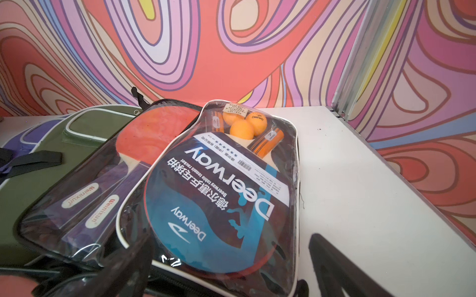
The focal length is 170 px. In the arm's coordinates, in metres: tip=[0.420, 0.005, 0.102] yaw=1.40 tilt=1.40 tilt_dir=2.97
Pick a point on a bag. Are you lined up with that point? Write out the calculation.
Bag: at (214, 198)
Where the gripper would land if lowered straight down: (230, 281)
Offset right in the image: about -0.018 m
Offset up in the image: about 0.063 m
Image right, in the arm's axes = (cos(yaw), sin(yaw)) = (cos(1.40), sin(1.40)) = (0.170, 0.985)
Image up, in the arm's axes = (-sin(yaw), cos(yaw)) = (-0.985, 0.170)
Move = offset right * image right + offset up * image up = -0.018 * (0.170, 0.985) + 0.063 * (-0.985, 0.170) = (-0.065, -0.007) m
New position = tip + move = (0.420, 0.005) + (-0.065, -0.007) = (0.355, -0.002) m
Distance to move = sqrt((-0.065)^2 + (-0.007)^2) = 0.065 m
Lined up (within 0.02 m)? 0.065 >= 0.02, so no
